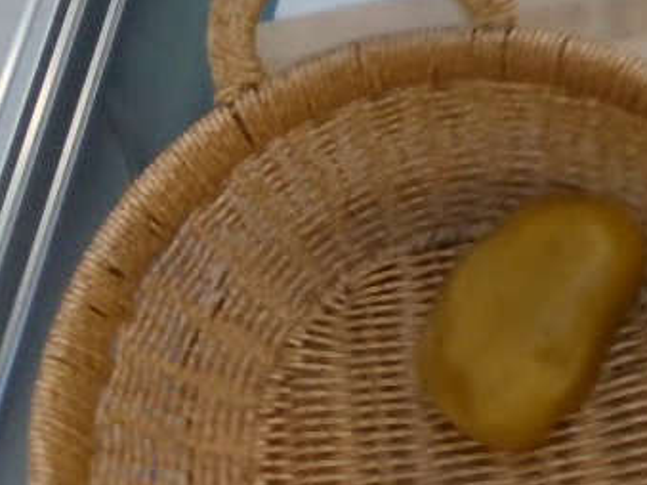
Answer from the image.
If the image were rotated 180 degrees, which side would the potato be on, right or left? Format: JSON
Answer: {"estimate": "left"}
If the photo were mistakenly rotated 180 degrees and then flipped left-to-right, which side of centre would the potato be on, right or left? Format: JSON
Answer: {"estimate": "right"}
